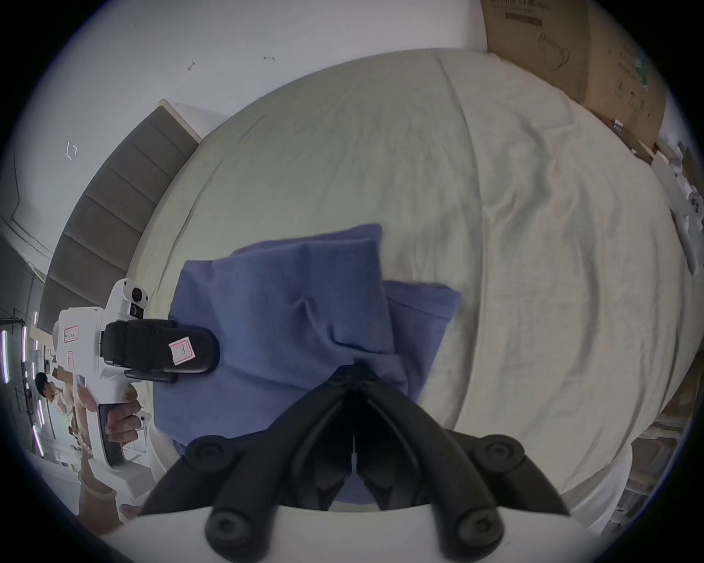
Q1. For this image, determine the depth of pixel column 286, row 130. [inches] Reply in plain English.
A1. Pixel column 286, row 130 has a depth from the camera of 12.4 inches.

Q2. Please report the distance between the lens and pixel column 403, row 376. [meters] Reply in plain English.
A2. The camera sees pixel column 403, row 376 at a depth of 0.117 meters.

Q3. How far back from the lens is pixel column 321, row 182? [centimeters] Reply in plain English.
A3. From the viewpoint of this photo, pixel column 321, row 182 is 21.2 centimeters away.

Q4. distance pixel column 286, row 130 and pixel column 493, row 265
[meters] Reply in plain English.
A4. The segment joining pixel column 286, row 130 and pixel column 493, row 265 has a length of 0.401 meters.

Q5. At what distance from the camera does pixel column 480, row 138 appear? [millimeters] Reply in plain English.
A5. Measured from the camera, pixel column 480, row 138 is 171 millimeters away.

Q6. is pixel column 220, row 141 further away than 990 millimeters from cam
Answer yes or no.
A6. No.

